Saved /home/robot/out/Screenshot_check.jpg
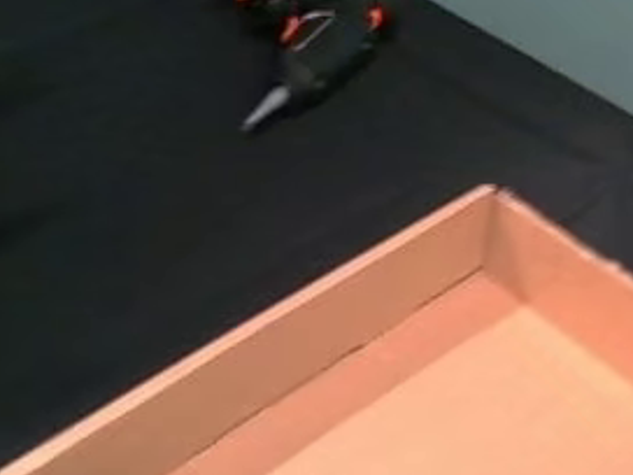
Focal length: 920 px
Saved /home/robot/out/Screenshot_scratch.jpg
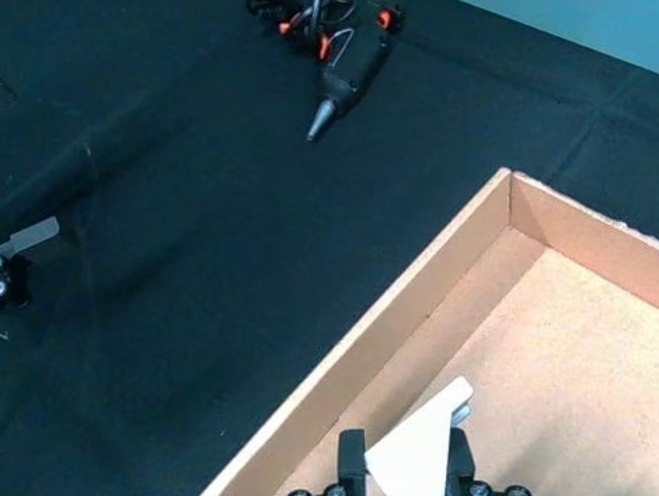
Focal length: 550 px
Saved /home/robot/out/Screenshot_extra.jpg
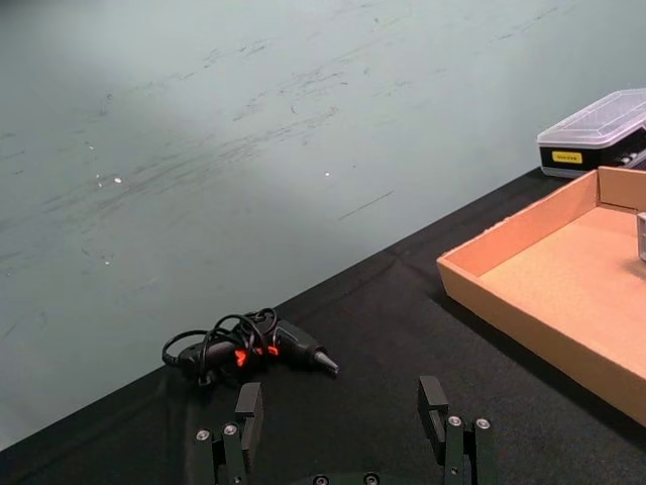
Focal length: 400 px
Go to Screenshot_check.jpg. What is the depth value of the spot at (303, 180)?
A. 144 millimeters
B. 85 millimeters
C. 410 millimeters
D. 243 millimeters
C
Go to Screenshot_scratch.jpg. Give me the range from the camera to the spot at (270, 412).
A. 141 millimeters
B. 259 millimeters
B
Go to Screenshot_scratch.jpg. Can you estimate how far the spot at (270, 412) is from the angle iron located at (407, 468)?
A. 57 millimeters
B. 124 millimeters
B
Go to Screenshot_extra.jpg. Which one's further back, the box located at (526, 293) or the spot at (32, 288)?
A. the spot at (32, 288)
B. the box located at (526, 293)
A
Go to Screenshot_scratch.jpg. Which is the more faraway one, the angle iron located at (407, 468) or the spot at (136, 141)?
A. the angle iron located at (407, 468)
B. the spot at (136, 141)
B
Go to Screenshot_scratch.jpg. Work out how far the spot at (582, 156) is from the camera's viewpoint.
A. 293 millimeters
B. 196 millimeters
A
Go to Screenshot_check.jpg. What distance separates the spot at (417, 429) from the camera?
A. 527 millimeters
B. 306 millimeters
B
